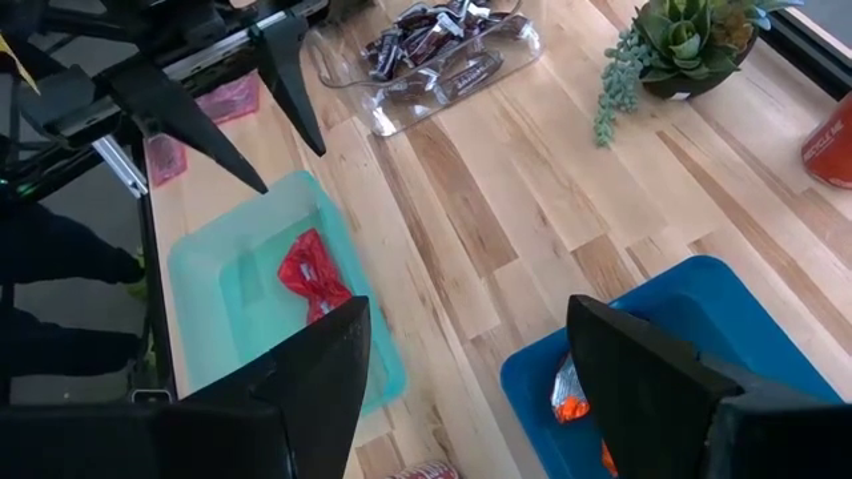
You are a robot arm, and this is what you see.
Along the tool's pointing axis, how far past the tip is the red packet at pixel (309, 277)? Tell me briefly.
Roughly 0.328 m.
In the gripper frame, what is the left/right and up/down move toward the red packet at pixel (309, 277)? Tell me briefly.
You'd move 0.148 m to the left and 0.147 m down.
